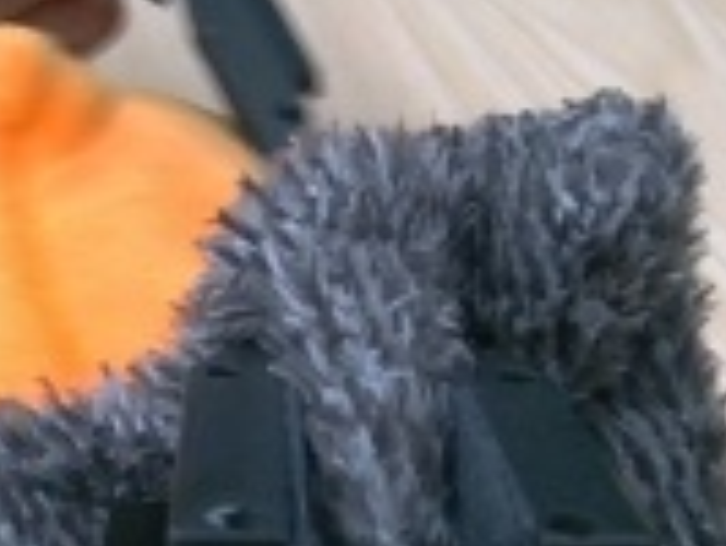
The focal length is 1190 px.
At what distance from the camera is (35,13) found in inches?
9.28

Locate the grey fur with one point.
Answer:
(450, 313)

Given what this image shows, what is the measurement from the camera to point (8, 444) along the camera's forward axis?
9.6 cm

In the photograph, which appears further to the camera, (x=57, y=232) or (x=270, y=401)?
(x=57, y=232)

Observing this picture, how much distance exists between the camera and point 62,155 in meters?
0.154

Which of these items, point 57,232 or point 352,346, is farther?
point 57,232

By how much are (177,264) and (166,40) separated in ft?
0.930

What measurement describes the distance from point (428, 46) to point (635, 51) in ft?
0.206

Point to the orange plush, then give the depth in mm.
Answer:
[40, 242], 146 mm

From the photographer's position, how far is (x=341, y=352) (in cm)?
9.7

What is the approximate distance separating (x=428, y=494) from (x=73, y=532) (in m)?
0.028

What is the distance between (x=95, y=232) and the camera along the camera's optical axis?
0.146 metres

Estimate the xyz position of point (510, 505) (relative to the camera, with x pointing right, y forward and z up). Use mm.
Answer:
(10, 80, -16)

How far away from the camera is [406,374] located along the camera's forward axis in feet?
0.313

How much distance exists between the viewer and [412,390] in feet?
0.311

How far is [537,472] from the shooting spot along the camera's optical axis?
0.270 ft

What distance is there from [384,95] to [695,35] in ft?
0.300

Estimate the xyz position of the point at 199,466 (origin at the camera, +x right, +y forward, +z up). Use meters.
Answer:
(-0.012, 0.082, -0.014)
